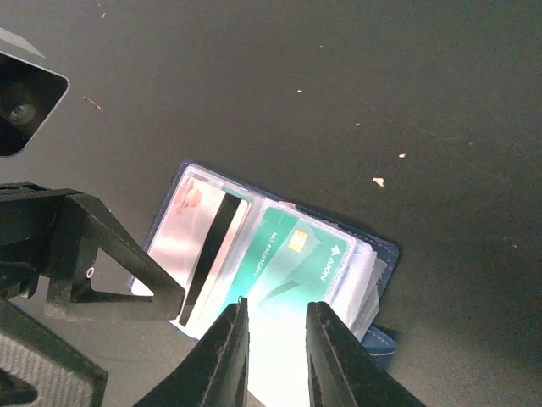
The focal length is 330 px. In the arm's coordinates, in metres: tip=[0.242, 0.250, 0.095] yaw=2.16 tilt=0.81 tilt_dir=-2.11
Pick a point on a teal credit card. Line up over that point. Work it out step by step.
Teal credit card: pixel (290, 264)
Where the gripper would land: (339, 309)
Offset right in the picture ≈ -0.025 m
Offset up in the picture ≈ 0.022 m
Picture right, in the arm's axes = (cos(yaw), sin(yaw)) = (cos(2.16), sin(2.16)) = (-0.556, 0.831)
Picture up, in the arm's axes = (-sin(yaw), cos(yaw)) = (-0.831, -0.556)
Move = offset right · picture right + offset up · picture up = -0.025 · (-0.556, 0.831) + 0.022 · (-0.831, -0.556) = (-0.004, -0.033) m
New position = tip + move = (0.242, 0.250) + (-0.004, -0.033) = (0.238, 0.217) m
Length of the move = √((-0.004)² + (-0.033)²) = 0.033 m
Lined up to begin with (within 0.02 m)? 0.033 ≥ 0.02, so no
